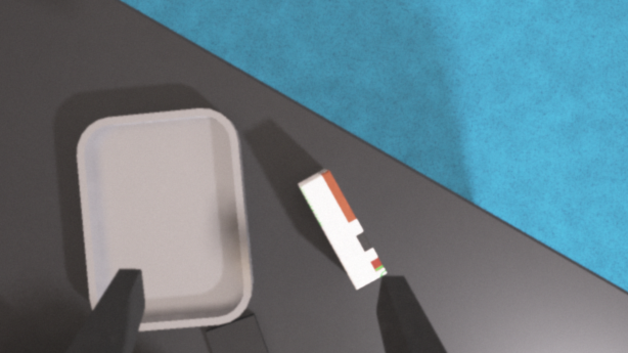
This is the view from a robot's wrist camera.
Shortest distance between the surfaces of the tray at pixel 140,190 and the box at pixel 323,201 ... 31 millimetres
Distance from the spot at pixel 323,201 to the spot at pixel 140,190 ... 106 millimetres
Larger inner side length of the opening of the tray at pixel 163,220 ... 112 millimetres
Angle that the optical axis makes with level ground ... 86 degrees
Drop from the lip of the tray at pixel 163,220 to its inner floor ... 11 millimetres
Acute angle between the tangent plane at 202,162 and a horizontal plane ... 0 degrees
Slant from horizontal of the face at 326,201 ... 0 degrees
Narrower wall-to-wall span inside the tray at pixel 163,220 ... 82 millimetres
